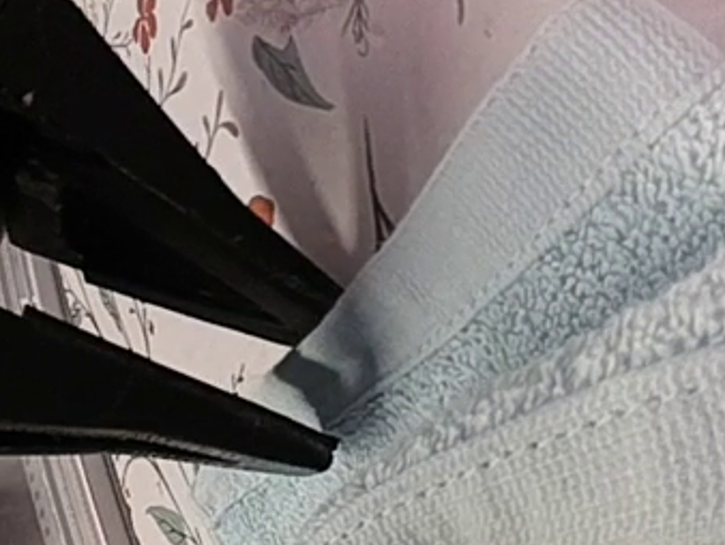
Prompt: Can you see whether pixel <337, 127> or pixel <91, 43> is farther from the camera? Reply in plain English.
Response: Probably pixel <337, 127>.

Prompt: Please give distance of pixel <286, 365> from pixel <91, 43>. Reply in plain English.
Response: Around 6.7 centimetres, point to point.

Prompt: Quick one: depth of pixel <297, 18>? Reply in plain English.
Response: 13.9 centimetres, roughly.

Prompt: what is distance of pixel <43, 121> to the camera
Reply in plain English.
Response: About 9.6 centimetres from the camera.

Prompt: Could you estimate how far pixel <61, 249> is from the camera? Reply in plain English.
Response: Looks like 14.0 centimetres.

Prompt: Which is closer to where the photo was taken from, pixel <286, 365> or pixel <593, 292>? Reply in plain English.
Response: I'd say pixel <593, 292>.

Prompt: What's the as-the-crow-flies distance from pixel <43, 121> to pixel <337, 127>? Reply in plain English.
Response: ~5.6 centimetres

